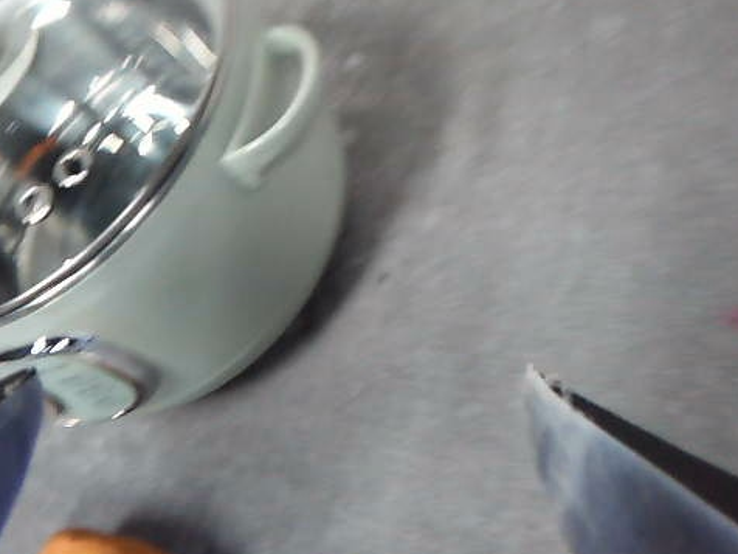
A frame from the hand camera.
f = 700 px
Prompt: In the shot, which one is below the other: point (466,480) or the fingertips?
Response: Point (466,480) appears below the fingertips in the shot.

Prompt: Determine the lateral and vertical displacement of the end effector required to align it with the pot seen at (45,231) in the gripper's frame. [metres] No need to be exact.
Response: Go 0.16 m left and 0.08 m down.

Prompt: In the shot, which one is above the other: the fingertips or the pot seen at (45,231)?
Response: In the shot, the pot seen at (45,231) is above the fingertips.

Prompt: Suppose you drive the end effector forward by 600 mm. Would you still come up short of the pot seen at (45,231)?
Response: no

